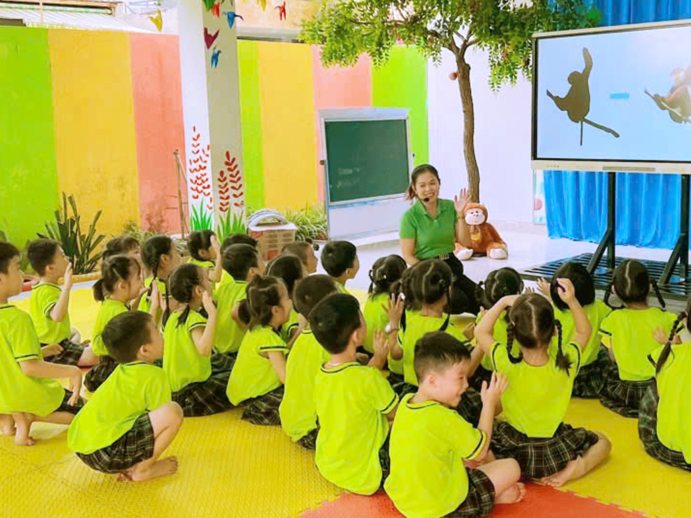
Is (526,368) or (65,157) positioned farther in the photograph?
(65,157)

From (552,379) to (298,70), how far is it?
677 centimetres

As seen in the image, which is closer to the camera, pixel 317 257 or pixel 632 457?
pixel 632 457

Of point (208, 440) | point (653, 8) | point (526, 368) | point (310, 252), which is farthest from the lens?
point (653, 8)

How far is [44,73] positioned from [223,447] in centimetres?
480

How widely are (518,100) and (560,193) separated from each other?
3.43 ft

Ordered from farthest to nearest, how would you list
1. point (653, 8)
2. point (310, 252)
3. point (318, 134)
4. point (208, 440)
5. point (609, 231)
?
point (318, 134), point (653, 8), point (609, 231), point (310, 252), point (208, 440)

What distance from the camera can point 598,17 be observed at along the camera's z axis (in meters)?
7.48

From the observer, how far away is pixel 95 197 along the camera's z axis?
303 inches

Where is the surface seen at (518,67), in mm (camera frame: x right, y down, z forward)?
(1502, -1659, 7618)

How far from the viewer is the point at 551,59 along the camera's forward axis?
6177mm

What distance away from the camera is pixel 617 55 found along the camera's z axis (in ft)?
19.2

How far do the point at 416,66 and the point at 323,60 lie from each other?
95.0 inches

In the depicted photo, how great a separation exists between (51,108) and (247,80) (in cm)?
202

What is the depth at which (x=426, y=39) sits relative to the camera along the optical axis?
7.14 metres

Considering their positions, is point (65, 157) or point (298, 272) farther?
point (65, 157)

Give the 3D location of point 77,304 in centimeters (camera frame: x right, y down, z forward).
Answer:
(-180, 31, 610)

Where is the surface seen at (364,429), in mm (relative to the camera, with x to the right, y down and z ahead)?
(64, 552, 2875)

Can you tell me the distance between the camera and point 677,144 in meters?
5.63

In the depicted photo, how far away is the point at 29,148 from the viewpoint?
7205mm

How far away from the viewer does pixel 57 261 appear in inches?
163

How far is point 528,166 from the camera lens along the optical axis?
8679mm

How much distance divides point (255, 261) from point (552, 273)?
8.38 feet
